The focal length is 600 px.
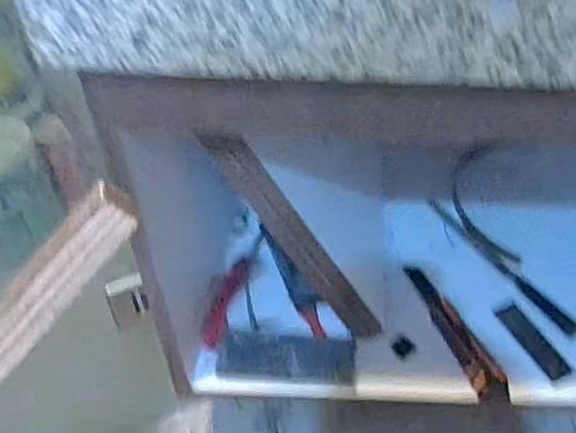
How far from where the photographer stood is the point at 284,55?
1.395 feet

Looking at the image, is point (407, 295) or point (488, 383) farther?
point (407, 295)

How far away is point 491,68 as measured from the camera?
0.411 m

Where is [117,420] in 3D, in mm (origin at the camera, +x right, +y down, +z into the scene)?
(-235, 285, 943)

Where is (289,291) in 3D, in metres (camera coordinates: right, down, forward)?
(0.006, 0.107, 0.907)

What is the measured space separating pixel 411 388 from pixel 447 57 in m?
0.514

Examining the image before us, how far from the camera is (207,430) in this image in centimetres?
96.2

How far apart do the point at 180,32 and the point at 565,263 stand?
29.14 inches

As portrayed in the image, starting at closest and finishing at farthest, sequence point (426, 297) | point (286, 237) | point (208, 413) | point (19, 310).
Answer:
point (19, 310)
point (286, 237)
point (426, 297)
point (208, 413)

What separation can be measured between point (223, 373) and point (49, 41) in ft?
1.651

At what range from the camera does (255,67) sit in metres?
0.434

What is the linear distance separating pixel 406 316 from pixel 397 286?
0.056 metres

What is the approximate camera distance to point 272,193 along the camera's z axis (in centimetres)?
69.0

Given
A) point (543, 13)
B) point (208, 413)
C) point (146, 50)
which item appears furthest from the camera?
point (208, 413)

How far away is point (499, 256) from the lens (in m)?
0.936

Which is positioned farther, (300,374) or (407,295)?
(407,295)

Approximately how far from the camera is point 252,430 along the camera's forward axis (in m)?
0.951

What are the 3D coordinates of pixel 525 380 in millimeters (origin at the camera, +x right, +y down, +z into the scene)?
(307, 211, 772)

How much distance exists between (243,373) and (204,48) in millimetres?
499

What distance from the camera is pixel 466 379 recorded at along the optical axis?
30.89 inches

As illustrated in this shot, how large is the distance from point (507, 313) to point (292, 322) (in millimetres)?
310

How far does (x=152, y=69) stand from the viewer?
44.8cm
